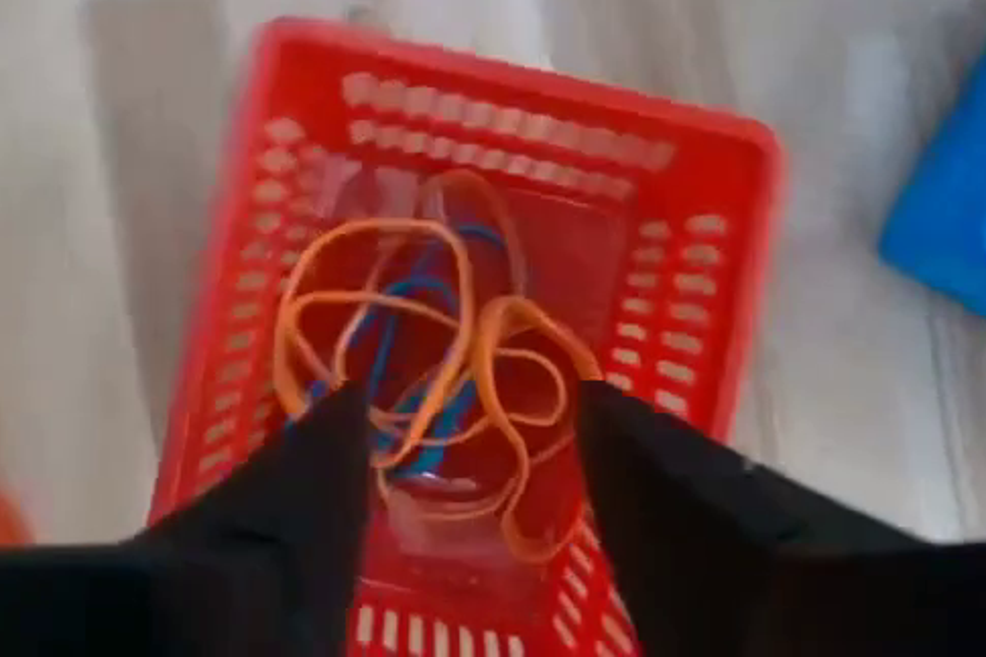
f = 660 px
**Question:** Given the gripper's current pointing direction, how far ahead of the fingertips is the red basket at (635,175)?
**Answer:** 2.7in.

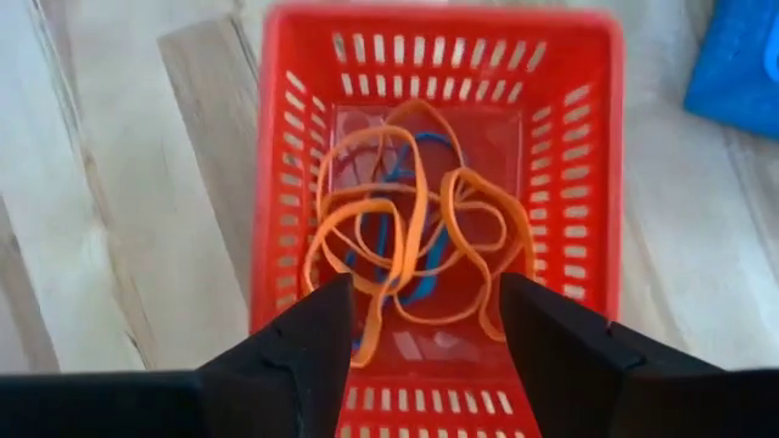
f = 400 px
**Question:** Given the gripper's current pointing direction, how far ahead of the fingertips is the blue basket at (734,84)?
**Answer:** 2.5in.

